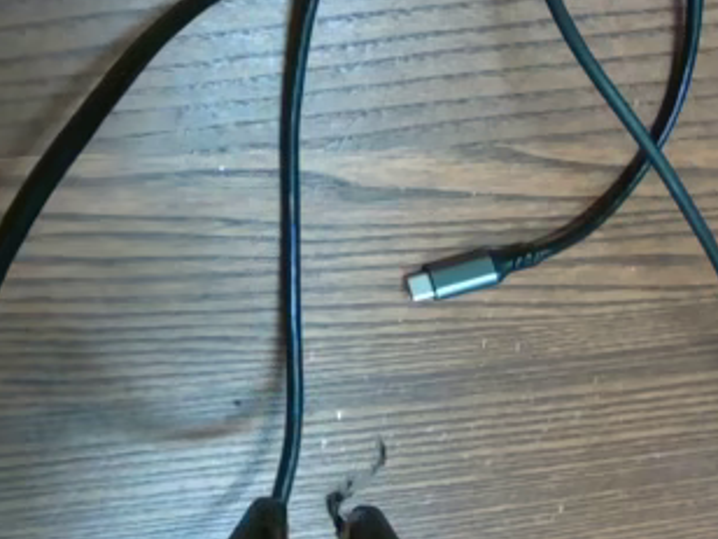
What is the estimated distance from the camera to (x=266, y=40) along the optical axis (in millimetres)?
209

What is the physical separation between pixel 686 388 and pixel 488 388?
0.082 m

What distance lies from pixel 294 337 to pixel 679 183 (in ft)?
0.433

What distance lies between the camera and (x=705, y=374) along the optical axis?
28.6cm

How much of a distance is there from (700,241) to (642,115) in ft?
0.171

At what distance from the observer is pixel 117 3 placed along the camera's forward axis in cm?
19.5

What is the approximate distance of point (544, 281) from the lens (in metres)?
0.255

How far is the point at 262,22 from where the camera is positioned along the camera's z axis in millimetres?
207

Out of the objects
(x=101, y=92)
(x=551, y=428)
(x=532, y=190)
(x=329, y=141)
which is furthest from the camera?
(x=551, y=428)

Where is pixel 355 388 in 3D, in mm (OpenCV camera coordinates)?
(-1, 38, 244)

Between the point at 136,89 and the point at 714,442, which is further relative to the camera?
the point at 714,442

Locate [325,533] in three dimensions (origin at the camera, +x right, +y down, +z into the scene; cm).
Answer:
(-1.2, 8.9, 25.4)

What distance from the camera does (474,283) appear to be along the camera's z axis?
0.242m

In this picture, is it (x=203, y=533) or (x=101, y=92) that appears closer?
(x=101, y=92)

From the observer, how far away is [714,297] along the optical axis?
27.9cm

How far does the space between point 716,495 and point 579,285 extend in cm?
11.6

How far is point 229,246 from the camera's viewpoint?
0.220 m

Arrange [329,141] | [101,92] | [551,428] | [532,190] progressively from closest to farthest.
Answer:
[101,92]
[329,141]
[532,190]
[551,428]

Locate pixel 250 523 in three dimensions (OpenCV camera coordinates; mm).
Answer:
(-12, 28, 84)

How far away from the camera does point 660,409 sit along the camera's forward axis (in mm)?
284

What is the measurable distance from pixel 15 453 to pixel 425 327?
0.130 metres

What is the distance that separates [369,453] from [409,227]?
0.076m
